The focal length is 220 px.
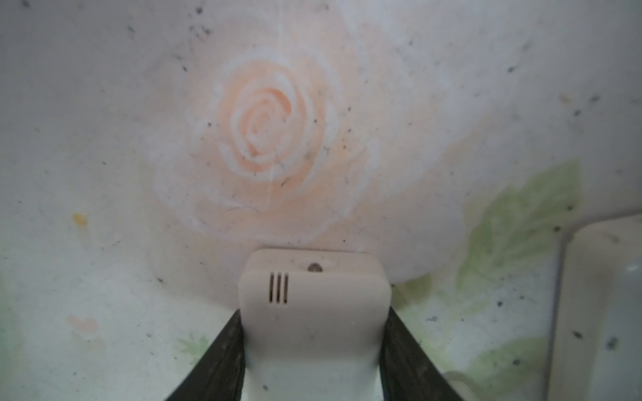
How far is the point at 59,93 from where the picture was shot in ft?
0.250

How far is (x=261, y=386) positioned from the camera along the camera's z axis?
87 mm

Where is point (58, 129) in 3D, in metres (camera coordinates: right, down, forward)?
(-0.091, -0.021, 0.080)

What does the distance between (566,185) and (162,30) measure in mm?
134

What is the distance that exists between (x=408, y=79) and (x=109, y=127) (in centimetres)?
10.0

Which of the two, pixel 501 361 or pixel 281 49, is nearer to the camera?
pixel 281 49

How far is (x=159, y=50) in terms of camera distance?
2.73 inches

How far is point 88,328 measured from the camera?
114mm

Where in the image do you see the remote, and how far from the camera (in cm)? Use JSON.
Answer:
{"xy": [314, 288], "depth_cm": 7.5}

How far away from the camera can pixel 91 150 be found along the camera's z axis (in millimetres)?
82

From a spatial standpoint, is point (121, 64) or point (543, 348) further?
point (543, 348)

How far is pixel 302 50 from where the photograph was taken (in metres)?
0.066

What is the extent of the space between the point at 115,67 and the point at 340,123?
7.4 centimetres

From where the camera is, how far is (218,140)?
7.7cm

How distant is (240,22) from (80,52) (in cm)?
5.3

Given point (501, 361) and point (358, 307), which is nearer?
point (358, 307)

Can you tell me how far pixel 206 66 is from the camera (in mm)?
70

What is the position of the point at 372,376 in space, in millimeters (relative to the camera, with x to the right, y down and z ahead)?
(23, 66, 87)
